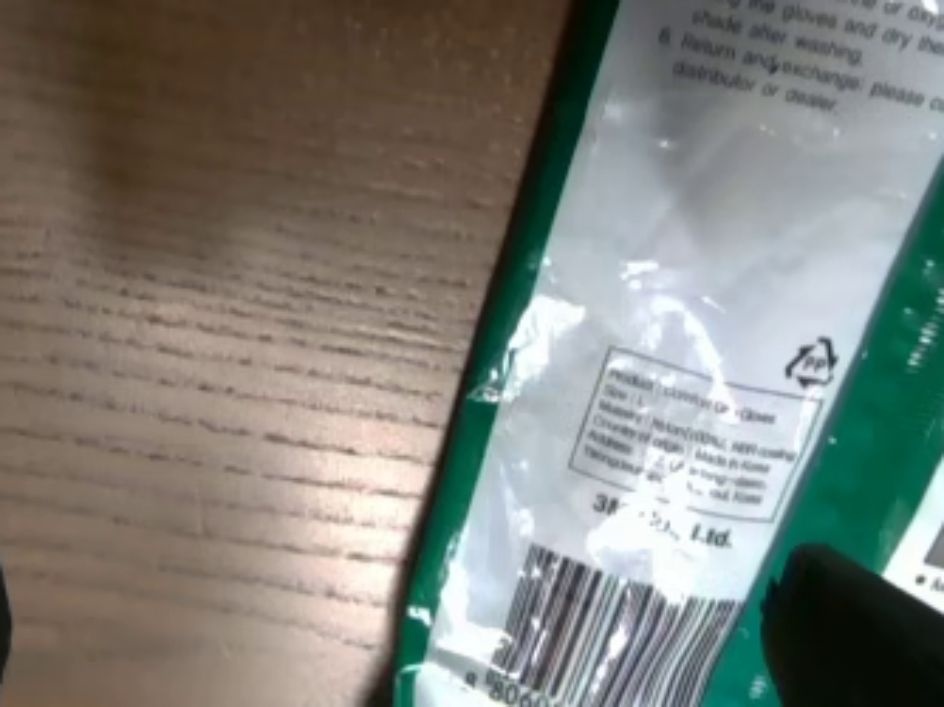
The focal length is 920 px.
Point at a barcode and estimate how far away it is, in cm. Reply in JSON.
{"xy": [611, 649], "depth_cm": 15.2}
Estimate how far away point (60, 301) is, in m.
0.14
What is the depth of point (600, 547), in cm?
14.7
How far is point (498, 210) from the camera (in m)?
0.14
